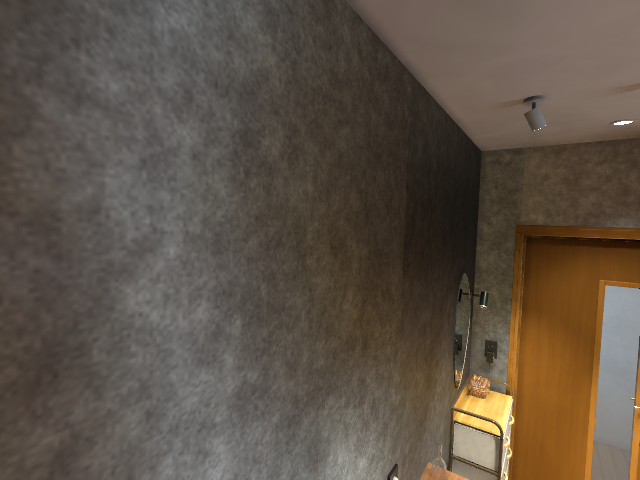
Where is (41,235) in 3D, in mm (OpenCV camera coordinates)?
(-297, -5, 360)

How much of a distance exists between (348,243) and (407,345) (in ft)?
2.174

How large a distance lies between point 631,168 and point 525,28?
168.5cm

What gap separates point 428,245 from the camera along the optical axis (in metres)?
1.509

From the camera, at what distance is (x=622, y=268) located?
208.1 centimetres

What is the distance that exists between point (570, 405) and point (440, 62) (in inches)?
94.28

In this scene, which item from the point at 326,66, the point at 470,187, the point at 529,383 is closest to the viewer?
the point at 326,66

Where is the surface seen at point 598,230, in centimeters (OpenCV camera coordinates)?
(172.5, -5.9, 208.8)

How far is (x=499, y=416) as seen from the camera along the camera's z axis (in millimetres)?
2091

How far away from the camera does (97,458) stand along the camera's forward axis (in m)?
0.418

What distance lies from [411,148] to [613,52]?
64.8 centimetres

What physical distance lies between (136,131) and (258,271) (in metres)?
0.306

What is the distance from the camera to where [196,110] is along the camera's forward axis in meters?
0.506

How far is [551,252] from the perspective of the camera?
2.283 metres

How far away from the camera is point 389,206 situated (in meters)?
1.124

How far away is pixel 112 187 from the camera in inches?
16.36

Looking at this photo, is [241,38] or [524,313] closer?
[241,38]

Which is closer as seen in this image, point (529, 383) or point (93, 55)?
point (93, 55)

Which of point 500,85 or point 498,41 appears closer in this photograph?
point 498,41

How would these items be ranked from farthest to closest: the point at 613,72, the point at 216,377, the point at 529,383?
the point at 529,383 > the point at 613,72 > the point at 216,377

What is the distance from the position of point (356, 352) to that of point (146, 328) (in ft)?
2.163

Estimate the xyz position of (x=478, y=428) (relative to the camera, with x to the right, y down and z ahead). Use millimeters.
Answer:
(921, 1096, 1961)

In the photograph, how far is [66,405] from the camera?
388mm
